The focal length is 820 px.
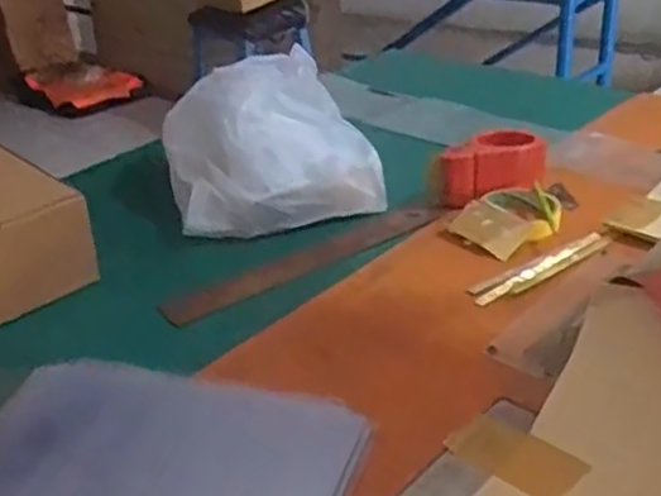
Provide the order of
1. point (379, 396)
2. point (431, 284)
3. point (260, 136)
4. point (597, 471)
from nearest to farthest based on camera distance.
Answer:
point (597, 471) → point (379, 396) → point (431, 284) → point (260, 136)

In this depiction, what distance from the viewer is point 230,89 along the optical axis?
982 mm

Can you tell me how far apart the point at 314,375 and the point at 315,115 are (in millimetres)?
448

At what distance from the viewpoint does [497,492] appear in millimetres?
568

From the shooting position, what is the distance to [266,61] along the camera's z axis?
3.303 ft

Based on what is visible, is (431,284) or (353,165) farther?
(353,165)

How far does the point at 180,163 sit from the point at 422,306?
39.2 cm

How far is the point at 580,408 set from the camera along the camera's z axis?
597 millimetres

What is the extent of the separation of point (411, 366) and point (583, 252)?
250 mm

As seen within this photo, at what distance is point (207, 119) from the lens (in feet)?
3.280

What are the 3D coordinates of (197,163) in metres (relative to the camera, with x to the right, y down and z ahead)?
(-0.158, -0.100, 0.977)

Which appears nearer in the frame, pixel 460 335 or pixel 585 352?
pixel 585 352

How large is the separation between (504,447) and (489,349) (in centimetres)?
12.6

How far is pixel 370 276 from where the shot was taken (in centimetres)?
82.8

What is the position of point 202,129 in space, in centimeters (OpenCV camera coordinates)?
(-15.6, -14.4, 100.2)

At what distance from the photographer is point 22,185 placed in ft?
3.888

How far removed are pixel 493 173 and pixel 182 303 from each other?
1.280 ft

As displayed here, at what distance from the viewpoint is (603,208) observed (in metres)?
0.946

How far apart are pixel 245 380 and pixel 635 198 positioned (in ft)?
1.737

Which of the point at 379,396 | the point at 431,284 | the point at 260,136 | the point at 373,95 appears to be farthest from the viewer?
the point at 373,95

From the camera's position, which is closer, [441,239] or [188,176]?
[441,239]

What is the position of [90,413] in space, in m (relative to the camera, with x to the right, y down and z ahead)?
(-0.185, 0.127, 0.630)

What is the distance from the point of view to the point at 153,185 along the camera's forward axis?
3.521 ft
